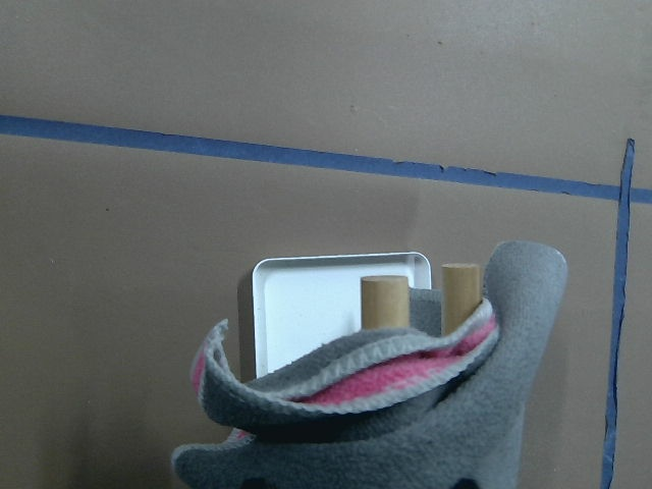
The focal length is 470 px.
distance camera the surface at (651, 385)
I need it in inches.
Approximately 13 inches.
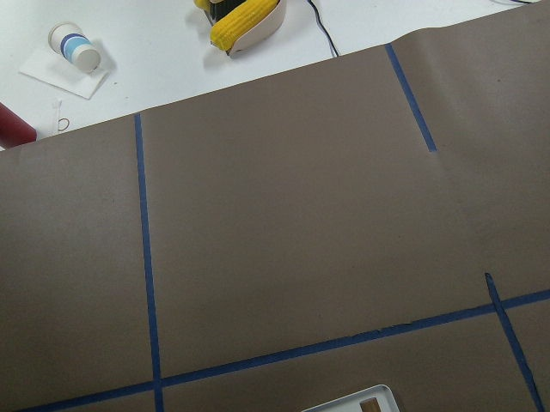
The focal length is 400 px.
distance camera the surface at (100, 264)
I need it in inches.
Approximately 21 inches.
